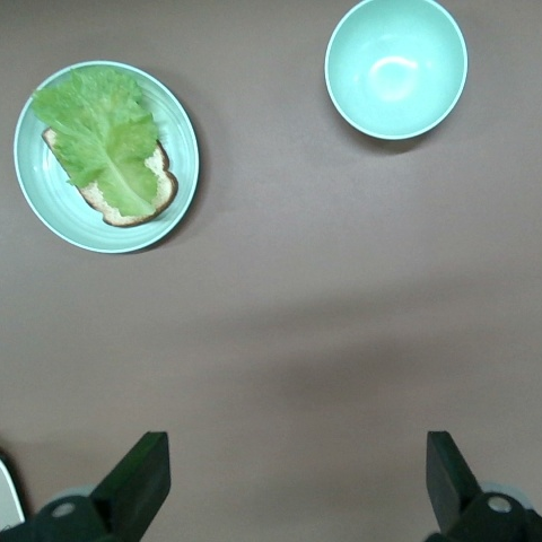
[INFO] lateral correction for the mint-green bowl at (396, 59): right
[INFO] the mint-green bowl at (396, 59) vert. offset from the gripper axis, wrist cam: up 259 millimetres
[INFO] the mint-green bowl at (396, 59) approach depth from the gripper tips: 307 millimetres
